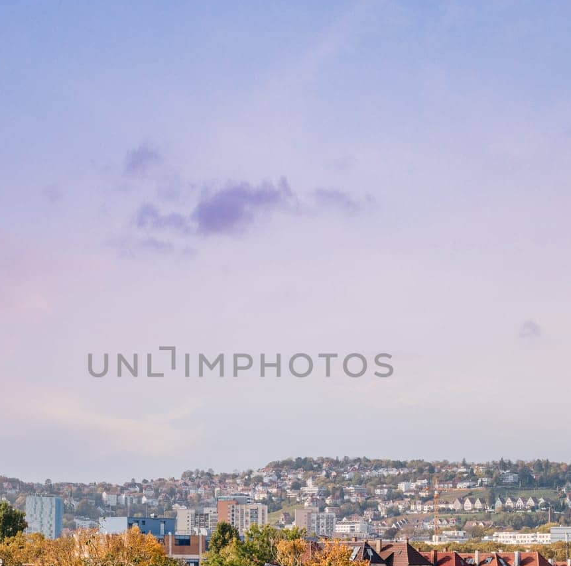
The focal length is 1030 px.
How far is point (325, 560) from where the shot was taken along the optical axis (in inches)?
2802

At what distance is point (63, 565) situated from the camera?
47.5 m

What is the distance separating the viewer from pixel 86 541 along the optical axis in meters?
63.4

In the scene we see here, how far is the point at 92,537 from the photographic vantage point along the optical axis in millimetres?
63816

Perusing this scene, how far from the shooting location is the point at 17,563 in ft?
239
